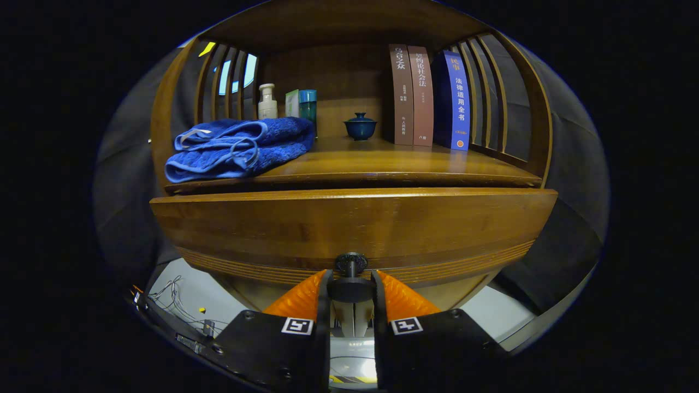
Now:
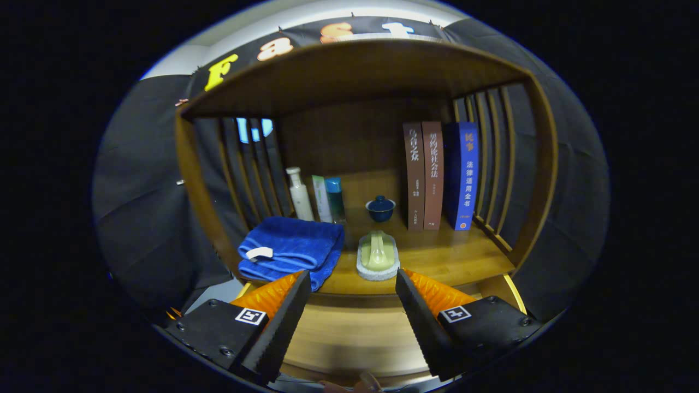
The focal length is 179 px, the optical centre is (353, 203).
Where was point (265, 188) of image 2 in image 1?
[233, 105]
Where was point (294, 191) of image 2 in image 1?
[262, 105]
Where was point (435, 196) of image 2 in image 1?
[425, 106]
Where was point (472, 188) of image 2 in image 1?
[465, 103]
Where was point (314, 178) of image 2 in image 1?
[288, 94]
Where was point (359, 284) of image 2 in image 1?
[329, 167]
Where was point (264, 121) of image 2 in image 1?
[252, 55]
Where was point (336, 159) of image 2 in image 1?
[314, 87]
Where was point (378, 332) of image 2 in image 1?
hidden
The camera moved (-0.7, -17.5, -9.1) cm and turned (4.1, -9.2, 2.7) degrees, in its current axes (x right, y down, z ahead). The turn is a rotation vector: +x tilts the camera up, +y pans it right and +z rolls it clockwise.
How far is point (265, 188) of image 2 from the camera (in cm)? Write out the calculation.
Same point in image 1: (233, 105)
Lens distortion: too large to triangulate
Estimated depth ≈ 42.1 cm
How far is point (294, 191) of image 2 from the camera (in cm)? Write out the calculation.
Same point in image 1: (262, 105)
Lens distortion: too large to triangulate
Estimated depth ≈ 42.8 cm
